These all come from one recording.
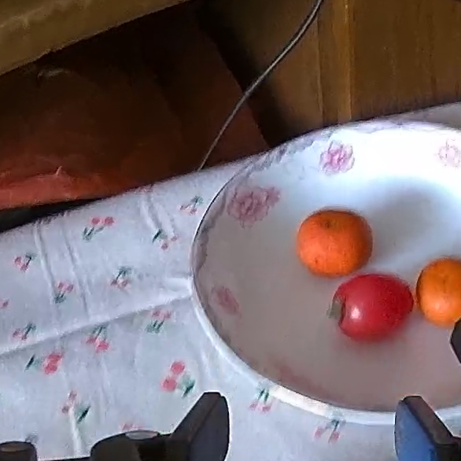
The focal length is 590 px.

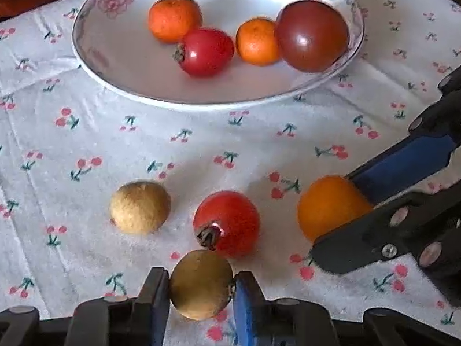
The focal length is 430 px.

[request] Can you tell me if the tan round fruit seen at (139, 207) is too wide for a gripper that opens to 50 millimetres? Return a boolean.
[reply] False
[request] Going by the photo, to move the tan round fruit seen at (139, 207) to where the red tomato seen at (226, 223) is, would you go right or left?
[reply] Right
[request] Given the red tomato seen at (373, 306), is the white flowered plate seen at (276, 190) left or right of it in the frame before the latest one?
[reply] Left
